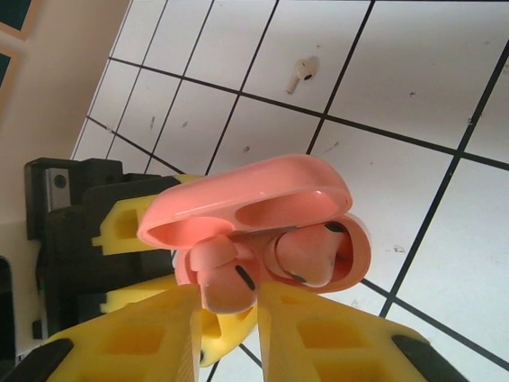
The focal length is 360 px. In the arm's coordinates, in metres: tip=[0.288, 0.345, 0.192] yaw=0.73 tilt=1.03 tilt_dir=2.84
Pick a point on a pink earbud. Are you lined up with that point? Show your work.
Pink earbud: pixel (299, 255)
Where the gripper would land if lowered vertically: (256, 300)
Gap right in the image ≈ 0.009 m
Gap up in the image ≈ 0.013 m
Image right, in the arm's axes = (cos(yaw), sin(yaw)) = (cos(0.73), sin(0.73)) = (0.745, 0.667)
Image up, in the arm's axes = (-sin(yaw), cos(yaw)) = (-0.667, 0.745)
Move = gap right * image right + gap up * image up = 0.009 * (0.745, 0.667) + 0.013 * (-0.667, 0.745) = (-0.002, 0.016) m
Target = tip + move = (0.288, 0.345) + (-0.002, 0.016) = (0.286, 0.361) m
Length of the move = sqrt((-0.002)^2 + 0.016^2) = 0.016 m
Lined up (within 0.02 m)? 0.016 < 0.02, so yes
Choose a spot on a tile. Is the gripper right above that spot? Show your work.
Tile: pixel (425, 57)
Where the gripper would land if lowered vertically: (256, 300)
Gap right in the image ≈ 0.039 m
Gap up in the image ≈ 0.157 m
Image right, in the arm's axes = (cos(yaw), sin(yaw)) = (cos(0.73), sin(0.73)) = (0.745, 0.667)
Image up, in the arm's axes = (-sin(yaw), cos(yaw)) = (-0.667, 0.745)
Move = gap right * image right + gap up * image up = 0.039 * (0.745, 0.667) + 0.157 * (-0.667, 0.745) = (-0.076, 0.143) m
Target = tip + move = (0.288, 0.345) + (-0.076, 0.143) = (0.212, 0.488) m
Length of the move = sqrt((-0.076)^2 + 0.143^2) = 0.162 m
Lined up (within 0.02 m)? 0.162 >= 0.02, so no
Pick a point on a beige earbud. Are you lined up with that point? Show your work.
Beige earbud: pixel (306, 67)
Where the gripper would land if lowered vertically: (256, 300)
Gap right in the image ≈ -0.046 m (measured parallel to the ground, though from here the point appears right of the landing spot)
Gap up in the image ≈ 0.186 m
Image right, in the arm's axes = (cos(yaw), sin(yaw)) = (cos(0.73), sin(0.73)) = (0.745, 0.667)
Image up, in the arm's axes = (-sin(yaw), cos(yaw)) = (-0.667, 0.745)
Move = gap right * image right + gap up * image up = -0.046 * (0.745, 0.667) + 0.186 * (-0.667, 0.745) = (-0.158, 0.108) m
Target = tip + move = (0.288, 0.345) + (-0.158, 0.108) = (0.130, 0.453) m
Length of the move = sqrt((-0.158)^2 + 0.108^2) = 0.191 m
Lined up (within 0.02 m)? 0.191 >= 0.02, so no
